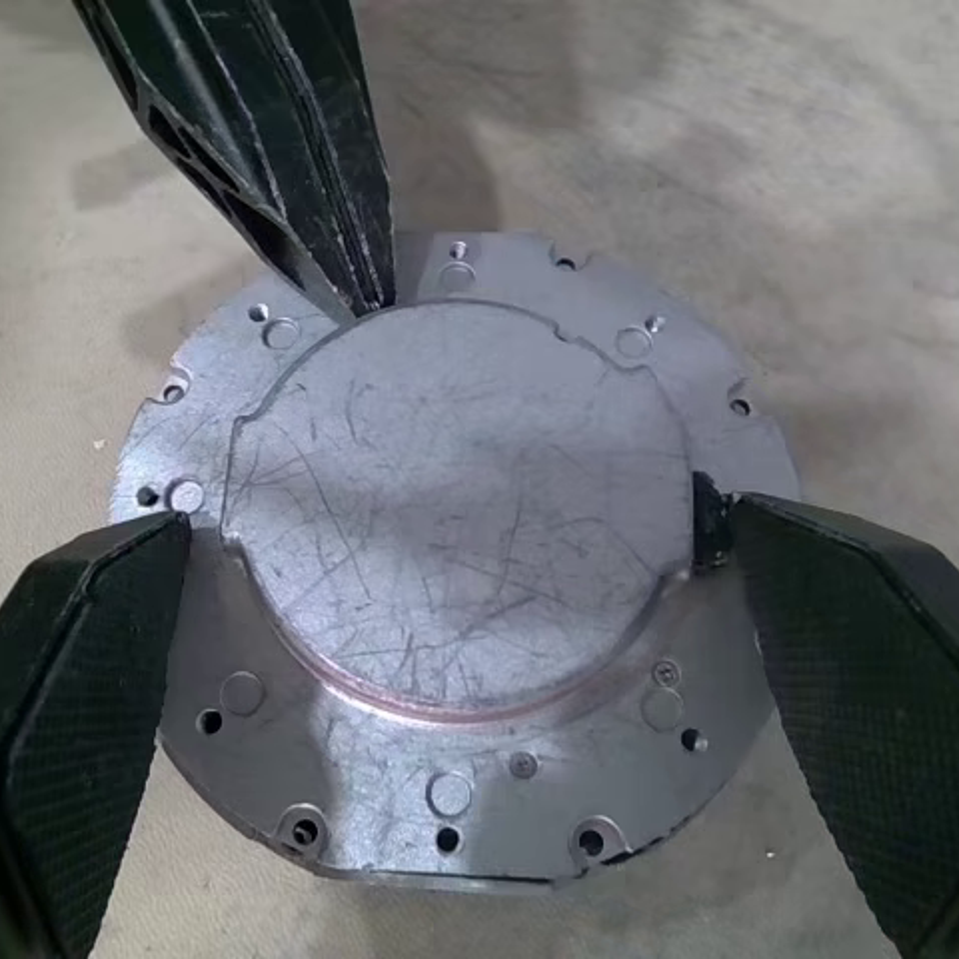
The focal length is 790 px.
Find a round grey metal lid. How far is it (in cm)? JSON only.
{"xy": [456, 664], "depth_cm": 9.0}
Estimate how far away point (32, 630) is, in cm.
6.6
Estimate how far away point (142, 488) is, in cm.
10.3
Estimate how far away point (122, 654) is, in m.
0.076
